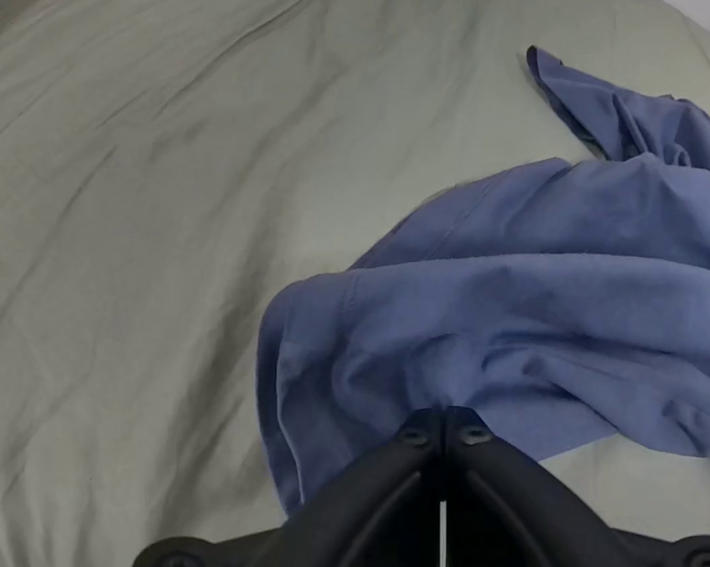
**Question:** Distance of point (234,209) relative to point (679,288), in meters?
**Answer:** 0.196 meters

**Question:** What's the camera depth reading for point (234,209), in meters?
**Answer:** 0.159 meters

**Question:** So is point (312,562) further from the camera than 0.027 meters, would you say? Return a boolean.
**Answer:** true

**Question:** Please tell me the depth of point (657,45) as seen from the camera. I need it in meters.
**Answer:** 0.344 meters

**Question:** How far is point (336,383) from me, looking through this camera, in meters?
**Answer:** 0.131 meters

